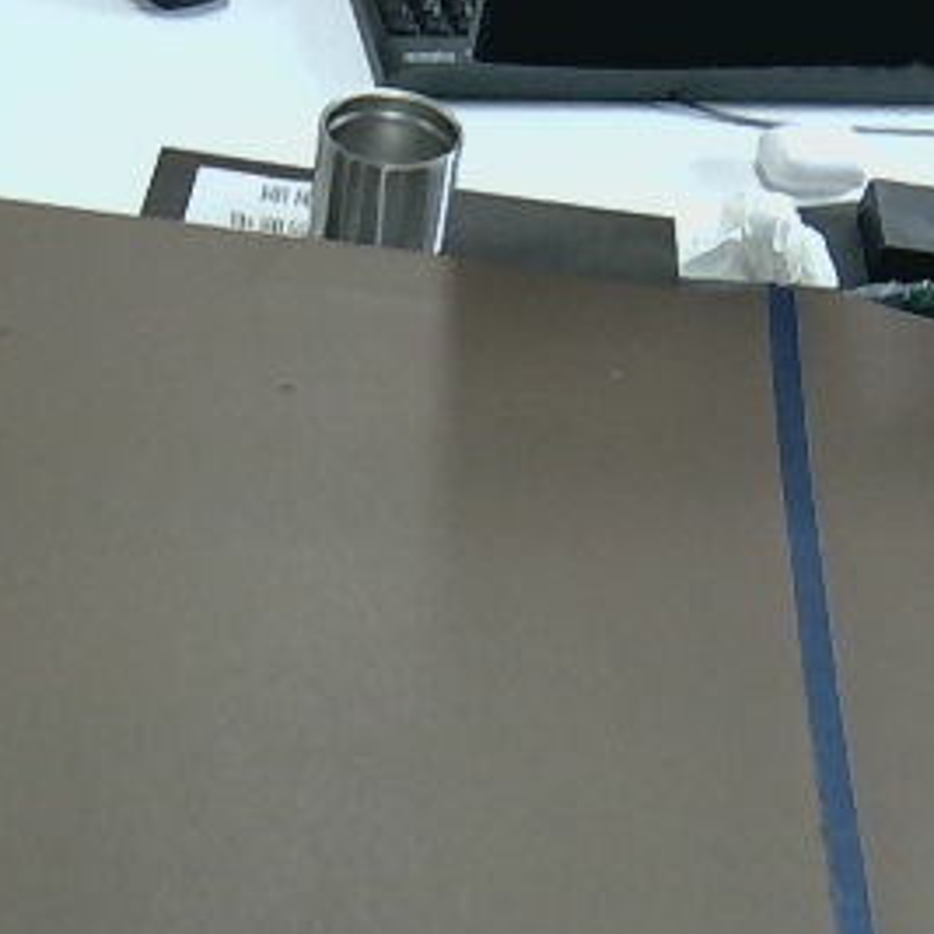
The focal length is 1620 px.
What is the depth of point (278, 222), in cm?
67.3
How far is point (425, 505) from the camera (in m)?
0.519
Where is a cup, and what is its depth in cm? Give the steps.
Location: (390, 148)
Opposite edges: (315, 158), (454, 176)
Span in pixels = √((454 − 315)² + (176 − 158)²) = 140 px
Physical span ≈ 5.5 cm
Depth = focal length × physical span / span in pixels = 1620 × 5.5 / 140 = 63.6 cm
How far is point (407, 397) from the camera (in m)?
0.554
